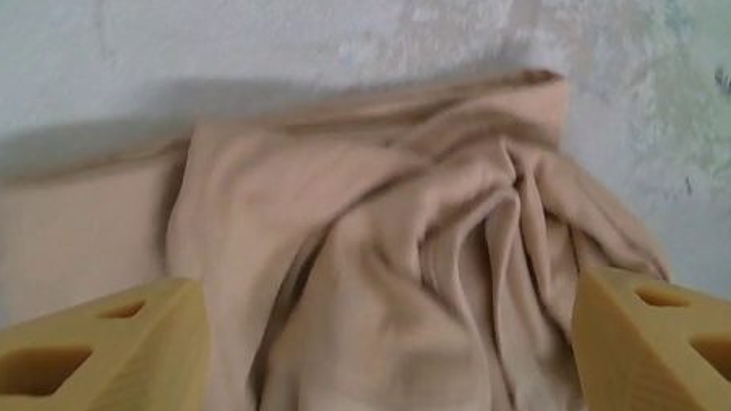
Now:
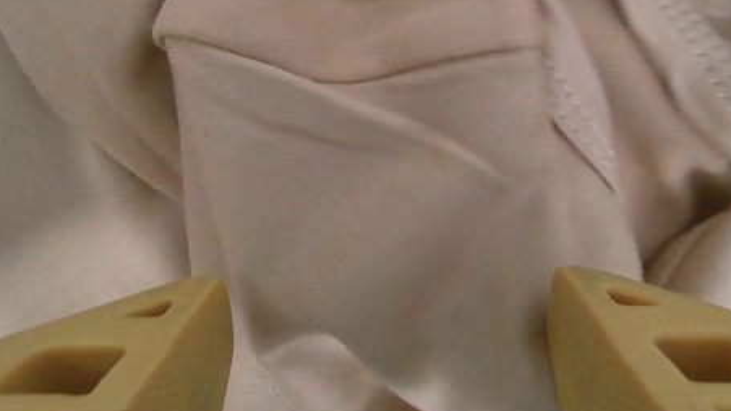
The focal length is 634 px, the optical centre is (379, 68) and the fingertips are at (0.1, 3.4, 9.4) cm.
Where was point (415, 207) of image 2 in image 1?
out of view
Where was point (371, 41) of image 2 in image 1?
[399, 383]
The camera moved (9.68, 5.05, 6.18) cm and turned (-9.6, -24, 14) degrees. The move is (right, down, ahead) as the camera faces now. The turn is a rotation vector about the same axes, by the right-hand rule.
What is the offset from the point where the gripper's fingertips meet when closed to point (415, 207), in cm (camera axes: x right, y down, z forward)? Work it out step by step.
Same point in image 1: out of view, so can't triangulate
Depth: about 9.7 cm
Right of the camera = (x - centre x) * depth / focal length = (415 - 379) * 9.7 / 634 = 0.6 cm
Down from the camera = (y - centre y) * depth / focal length = (207 - 68) * 9.7 / 634 = 2.1 cm
Offset = (right, down, depth) - fingertips = (0.6, 2.1, 9.7) - (0.1, 3.4, 9.4) = (0.5, -1.3, 0.3) cm
Would closing now pinch that exact spot? maybe
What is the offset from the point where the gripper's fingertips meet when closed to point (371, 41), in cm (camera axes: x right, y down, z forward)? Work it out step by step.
Same point in image 1: (399, 383)
Lens distortion: small
With the camera's turn undone = (399, 383) rotated by (9.6, 24, -14) degrees = (744, 242)
Parallax in x = 744 - 371 = 373 px
Pixels from centre = 744 - 379 = 365 px
Depth = (focal length * move right - pixels from centre * move ahead) / parallax = (634 * 9.68 - 365 * 6.18) / 373 = (6137.12 - 2255.7) / 373 = 3881.42 / 373 = 10.4 cm
Right of the camera = (x - centre x) * depth / focal length = (371 - 379) * 10.4 / 634 = -0.1 cm
Down from the camera = (y - centre y) * depth / focal length = (41 - 68) * 10.4 / 634 = -0.4 cm
Offset = (right, down, depth) - fingertips = (-0.1, -0.4, 10.4) - (0.1, 3.4, 9.4) = (-0.2, -3.8, 1.0) cm
Would closing now pinch that exact spot? no
